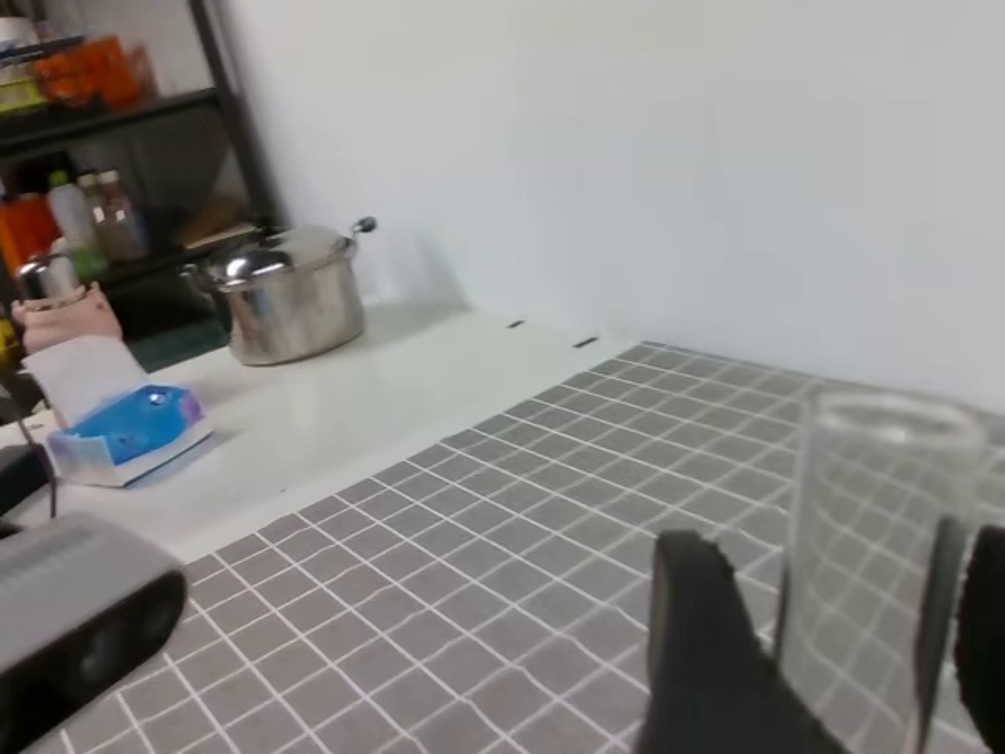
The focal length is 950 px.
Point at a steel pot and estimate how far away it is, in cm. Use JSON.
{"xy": [285, 291], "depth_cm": 125.3}
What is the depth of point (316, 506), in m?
0.833
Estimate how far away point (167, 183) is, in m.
2.035
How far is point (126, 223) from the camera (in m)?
1.787
